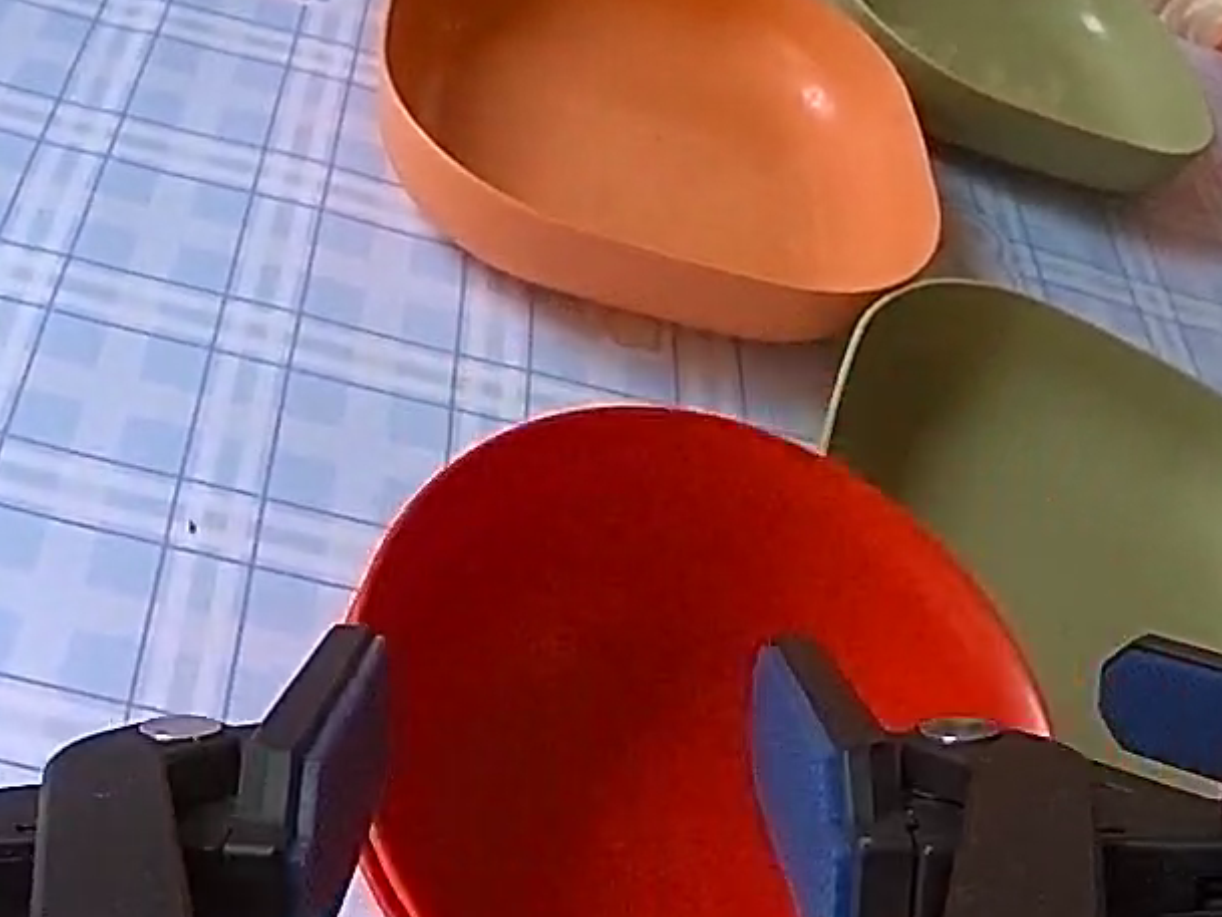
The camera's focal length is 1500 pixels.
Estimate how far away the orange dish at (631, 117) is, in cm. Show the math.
Real size ≈ 14.1 cm
Edges: (381, 46), (936, 200)
Apparent size = √((936 − 381)² + (200 − 46)²) = 576 px
Depth = focal length × real size / apparent size = 1500 × 14.1 / 576 = 36.7 cm
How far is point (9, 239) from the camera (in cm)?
29.6
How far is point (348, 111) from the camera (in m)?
0.361
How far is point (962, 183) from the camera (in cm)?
43.3
